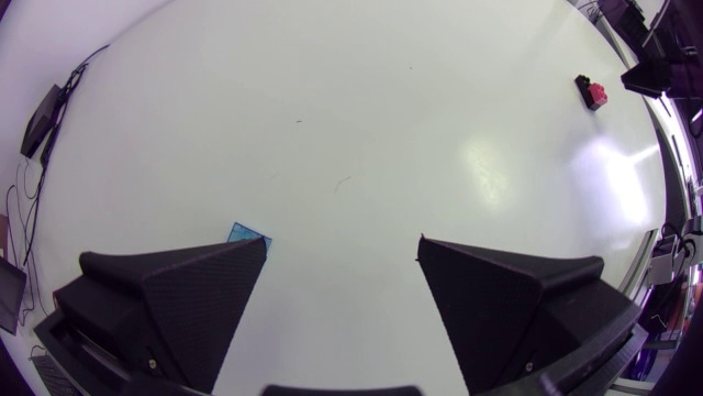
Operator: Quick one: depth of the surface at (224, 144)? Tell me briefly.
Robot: 24.3 centimetres from the camera.
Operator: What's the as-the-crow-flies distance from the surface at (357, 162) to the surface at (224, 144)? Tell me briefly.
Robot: About 14.0 centimetres apart.
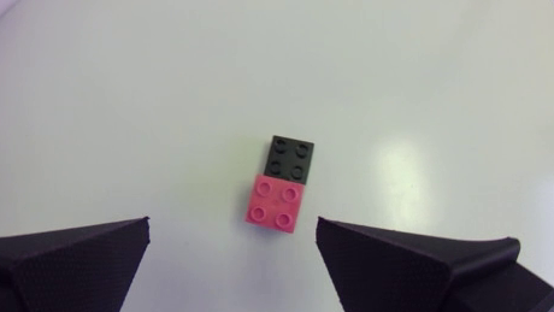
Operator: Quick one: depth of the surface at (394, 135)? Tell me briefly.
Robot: 21.1 centimetres from the camera.
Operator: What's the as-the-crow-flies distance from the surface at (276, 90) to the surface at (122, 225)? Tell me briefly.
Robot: About 17.6 centimetres apart.
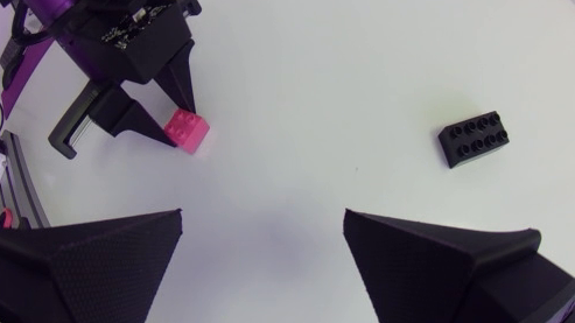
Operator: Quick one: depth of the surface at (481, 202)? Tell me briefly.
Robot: 17.9 centimetres from the camera.
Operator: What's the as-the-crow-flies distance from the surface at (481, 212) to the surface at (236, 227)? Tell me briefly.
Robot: About 20.7 centimetres apart.
